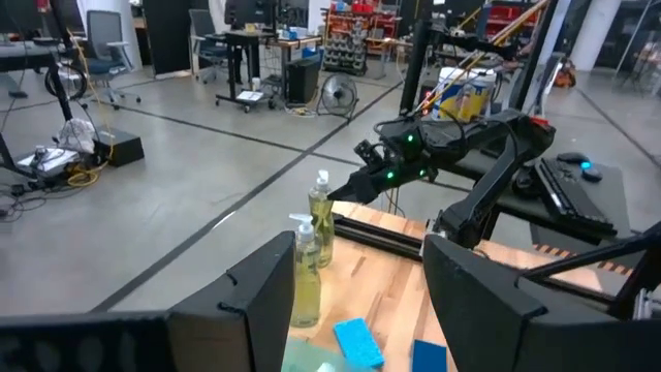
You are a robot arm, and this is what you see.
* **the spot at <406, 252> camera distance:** 2.9 feet
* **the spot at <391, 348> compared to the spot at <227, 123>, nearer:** the spot at <391, 348>
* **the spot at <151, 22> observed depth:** 16.3 feet
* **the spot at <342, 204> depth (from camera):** 3.6 feet
